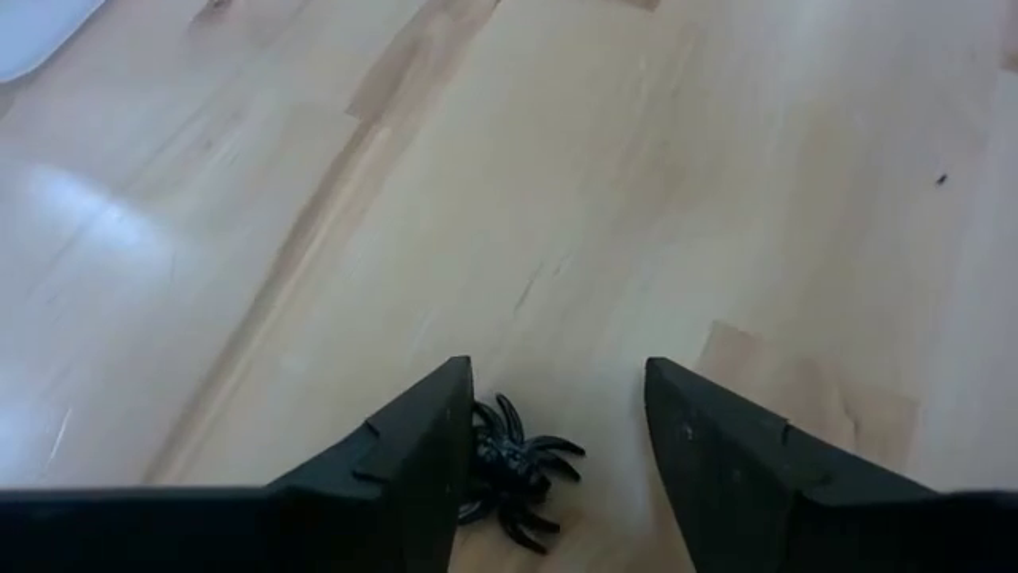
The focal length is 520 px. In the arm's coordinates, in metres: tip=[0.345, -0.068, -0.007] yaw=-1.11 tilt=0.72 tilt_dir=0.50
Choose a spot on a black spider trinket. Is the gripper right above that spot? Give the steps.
Black spider trinket: pixel (517, 471)
Going straight down, the gripper lands at: (560, 383)
Offset right in the picture ~ -0.010 m
Offset up in the picture ~ -0.017 m
Picture right, in the arm's axes = (cos(yaw), sin(yaw)) = (cos(-1.11), sin(-1.11)) = (0.445, -0.896)
Picture up, in the arm's axes = (-sin(yaw), cos(yaw)) = (0.896, 0.445)
Move = offset right * picture right + offset up * picture up = -0.010 * (0.445, -0.896) + (-0.017) * (0.896, 0.445) = (-0.020, 0.001) m
New position = tip + move = (0.345, -0.068) + (-0.020, 0.001) = (0.325, -0.067) m
Length of the move = sqrt((-0.020)**2 + 0.001**2) = 0.02002 m
Lined up (within 0.02 m)? 0.02002 >= 0.02, so no
